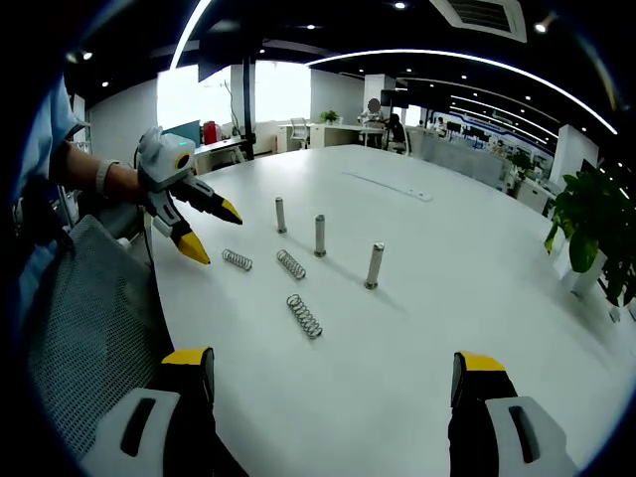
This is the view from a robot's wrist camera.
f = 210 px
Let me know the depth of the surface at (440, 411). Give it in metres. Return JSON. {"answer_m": 0.124}
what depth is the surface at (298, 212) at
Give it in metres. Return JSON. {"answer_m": 0.408}
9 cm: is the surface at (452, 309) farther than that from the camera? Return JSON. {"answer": true}
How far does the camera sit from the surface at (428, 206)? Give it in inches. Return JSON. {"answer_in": 18.2}
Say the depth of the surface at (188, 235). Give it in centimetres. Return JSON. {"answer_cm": 22.1}
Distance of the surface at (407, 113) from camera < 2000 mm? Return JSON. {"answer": false}
